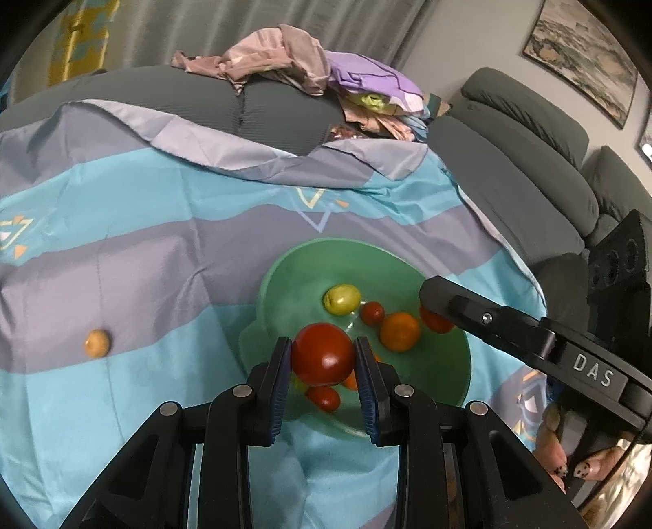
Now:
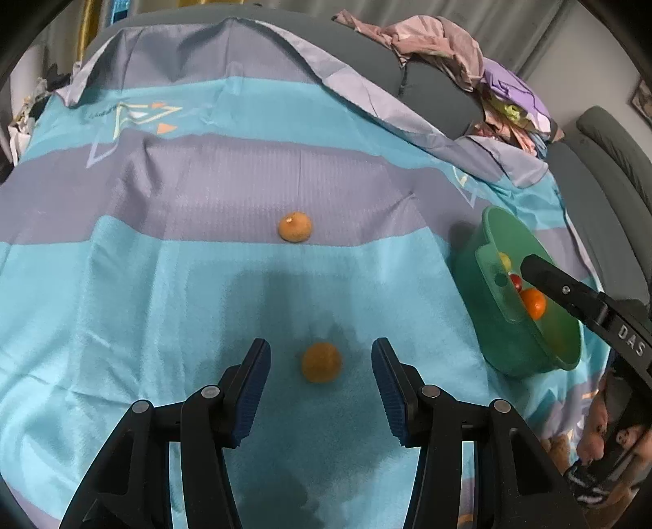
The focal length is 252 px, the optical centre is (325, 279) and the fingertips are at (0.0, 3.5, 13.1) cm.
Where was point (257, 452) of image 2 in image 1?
out of view
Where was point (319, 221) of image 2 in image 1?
[120, 327]
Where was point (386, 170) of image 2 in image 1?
[183, 241]
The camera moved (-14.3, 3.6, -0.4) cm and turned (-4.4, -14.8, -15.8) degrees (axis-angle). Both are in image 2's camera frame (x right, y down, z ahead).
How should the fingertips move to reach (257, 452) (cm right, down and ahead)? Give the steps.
Match in image 1: out of view, so can't triangulate
Estimated depth: about 11.8 cm
Right of the camera: about -3.9 cm
Down from the camera: about 10.2 cm
Offset = (right, down, depth) - fingertips = (-3.9, 10.2, 11.8) - (0.0, 3.5, 13.1) = (-3.9, 6.7, -1.3) cm
Would the fingertips close on that exact spot? no
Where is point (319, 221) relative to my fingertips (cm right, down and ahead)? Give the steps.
Match in image 1: (120, 327)
Lens distortion: too large to triangulate
Estimated depth: about 23.0 cm
Right of the camera = (x - centre x) * depth / focal length = (319 - 325) * 23.0 / 252 = -0.5 cm
Down from the camera = (y - centre y) * depth / focal length = (221 - 279) * 23.0 / 252 = -5.3 cm
Offset = (right, down, depth) - fingertips = (-0.5, -5.3, 23.0) - (0.0, 3.5, 13.1) = (-0.5, -8.8, 9.9) cm
Would the fingertips close on that exact spot? no
